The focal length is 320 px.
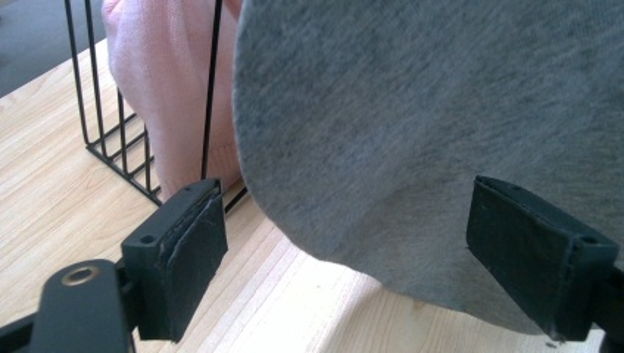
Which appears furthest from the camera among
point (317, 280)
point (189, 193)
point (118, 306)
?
point (317, 280)

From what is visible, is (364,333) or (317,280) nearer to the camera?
(364,333)

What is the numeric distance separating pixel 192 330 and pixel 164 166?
112mm

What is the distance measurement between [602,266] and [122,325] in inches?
3.15

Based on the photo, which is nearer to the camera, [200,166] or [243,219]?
[200,166]

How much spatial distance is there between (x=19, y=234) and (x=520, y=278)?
341mm

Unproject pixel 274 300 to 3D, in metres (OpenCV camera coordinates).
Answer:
(-0.027, 0.088, 0.226)

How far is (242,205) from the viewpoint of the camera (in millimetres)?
269

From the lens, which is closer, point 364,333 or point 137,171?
point 364,333

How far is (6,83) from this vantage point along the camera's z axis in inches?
49.51

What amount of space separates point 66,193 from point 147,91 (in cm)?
18.2

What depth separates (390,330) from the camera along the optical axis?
0.701 ft

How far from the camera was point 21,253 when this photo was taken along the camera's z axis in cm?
24.9

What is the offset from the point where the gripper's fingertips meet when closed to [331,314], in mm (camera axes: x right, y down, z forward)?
(4, 88, 107)

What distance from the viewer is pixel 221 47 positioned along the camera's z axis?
18.5 cm

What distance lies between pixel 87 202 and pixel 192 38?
0.646 feet

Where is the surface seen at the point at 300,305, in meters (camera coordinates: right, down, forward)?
(-0.008, 0.090, 0.224)

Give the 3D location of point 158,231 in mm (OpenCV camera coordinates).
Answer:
(-32, 11, 65)

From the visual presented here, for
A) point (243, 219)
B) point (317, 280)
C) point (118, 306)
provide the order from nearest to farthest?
point (118, 306), point (317, 280), point (243, 219)

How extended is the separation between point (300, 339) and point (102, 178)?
0.738ft

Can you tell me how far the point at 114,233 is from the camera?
0.26 metres

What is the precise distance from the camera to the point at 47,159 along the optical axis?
11.87 inches

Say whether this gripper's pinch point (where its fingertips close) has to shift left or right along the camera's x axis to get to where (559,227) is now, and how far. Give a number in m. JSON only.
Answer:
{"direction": "right", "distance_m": 0.039}

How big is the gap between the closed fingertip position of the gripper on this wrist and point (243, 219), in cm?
16.5

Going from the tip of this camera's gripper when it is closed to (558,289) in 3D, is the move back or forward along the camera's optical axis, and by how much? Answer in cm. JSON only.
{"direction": "back", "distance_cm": 5.4}

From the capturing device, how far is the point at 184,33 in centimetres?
15.7

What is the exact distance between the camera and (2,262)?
9.64 inches
